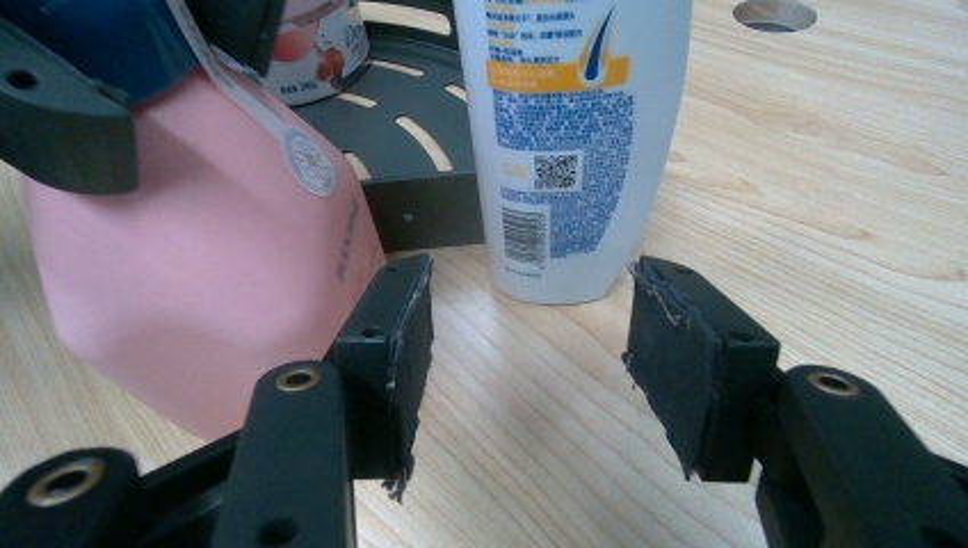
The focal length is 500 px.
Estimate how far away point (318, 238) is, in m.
0.11
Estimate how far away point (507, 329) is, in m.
0.19
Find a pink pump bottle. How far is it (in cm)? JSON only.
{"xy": [211, 259], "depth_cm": 9.8}
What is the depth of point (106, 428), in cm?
18.2
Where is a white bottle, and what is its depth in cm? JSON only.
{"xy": [574, 62], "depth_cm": 11.8}
